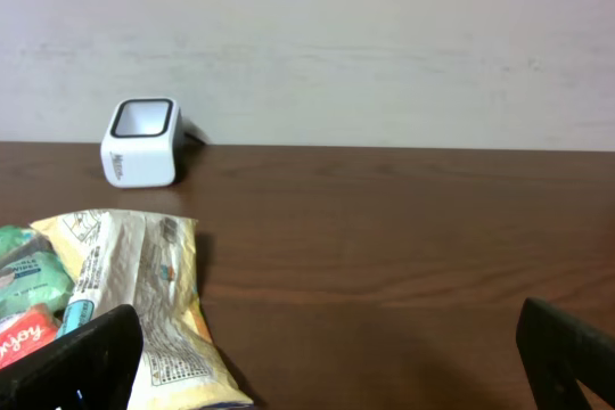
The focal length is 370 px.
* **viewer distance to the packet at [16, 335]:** 24 cm
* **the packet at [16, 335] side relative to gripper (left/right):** left
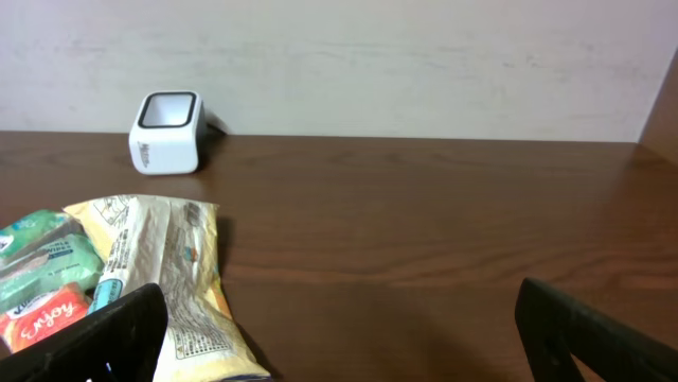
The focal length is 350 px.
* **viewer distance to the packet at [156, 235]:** 27 cm
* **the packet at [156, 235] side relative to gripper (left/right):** left
